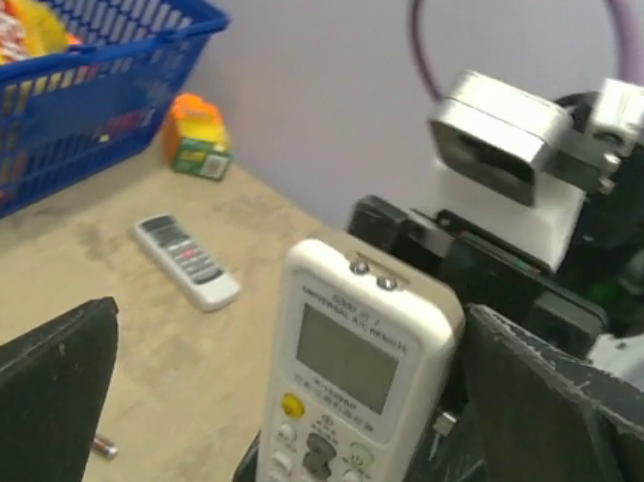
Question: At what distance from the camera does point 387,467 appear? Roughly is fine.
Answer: 176 millimetres.

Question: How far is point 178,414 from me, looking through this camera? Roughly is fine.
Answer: 526 millimetres.

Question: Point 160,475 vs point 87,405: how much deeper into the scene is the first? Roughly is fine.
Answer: 348 millimetres.

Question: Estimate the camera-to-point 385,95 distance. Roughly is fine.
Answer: 796 millimetres.

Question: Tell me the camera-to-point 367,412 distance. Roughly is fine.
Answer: 167 millimetres.

